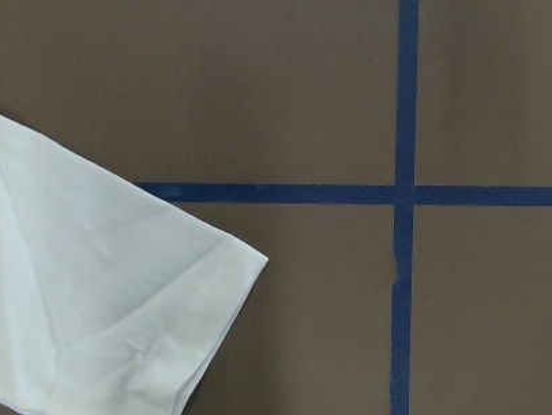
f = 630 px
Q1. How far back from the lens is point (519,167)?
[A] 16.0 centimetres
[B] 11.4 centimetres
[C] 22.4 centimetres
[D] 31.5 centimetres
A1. D

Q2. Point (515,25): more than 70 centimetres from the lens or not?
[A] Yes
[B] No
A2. B

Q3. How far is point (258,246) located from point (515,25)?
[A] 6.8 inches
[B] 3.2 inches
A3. A

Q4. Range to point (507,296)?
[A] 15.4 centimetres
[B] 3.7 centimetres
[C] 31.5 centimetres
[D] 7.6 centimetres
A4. C

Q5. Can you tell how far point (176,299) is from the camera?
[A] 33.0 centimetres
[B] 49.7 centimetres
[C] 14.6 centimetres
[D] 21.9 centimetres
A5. A

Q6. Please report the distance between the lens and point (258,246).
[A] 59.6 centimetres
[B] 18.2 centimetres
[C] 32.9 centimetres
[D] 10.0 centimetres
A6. C

